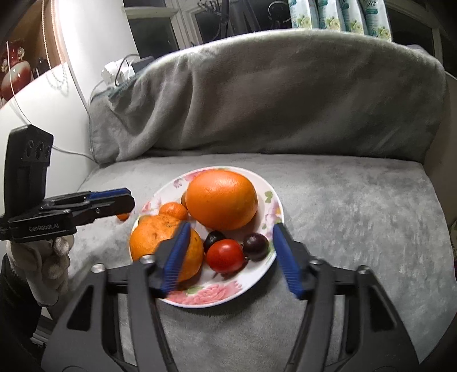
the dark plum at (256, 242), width Approximately 0.9 inches
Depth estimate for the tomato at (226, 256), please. Approximately 5.5 inches
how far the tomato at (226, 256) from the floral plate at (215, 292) Approximately 1.3 inches
